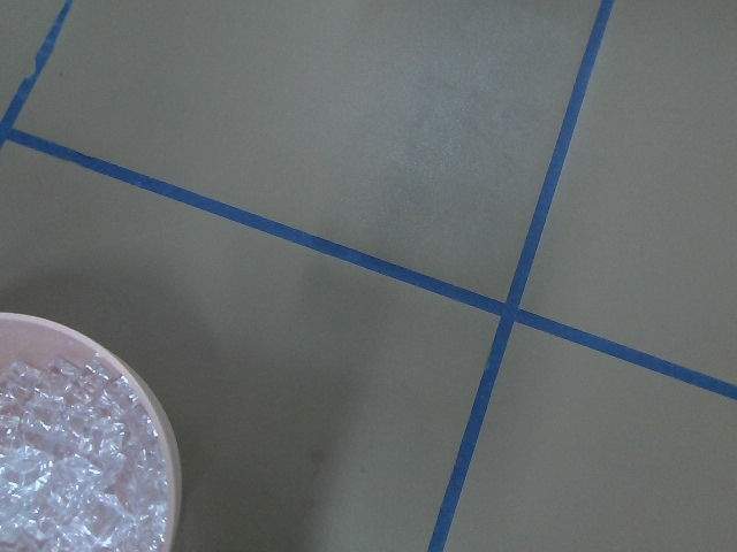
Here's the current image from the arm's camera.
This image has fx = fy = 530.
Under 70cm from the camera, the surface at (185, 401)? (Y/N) Y
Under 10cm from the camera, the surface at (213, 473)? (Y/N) N
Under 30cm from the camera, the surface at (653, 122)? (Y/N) N
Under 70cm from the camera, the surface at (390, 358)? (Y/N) Y
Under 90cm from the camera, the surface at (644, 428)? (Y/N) Y
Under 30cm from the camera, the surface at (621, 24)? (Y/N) N
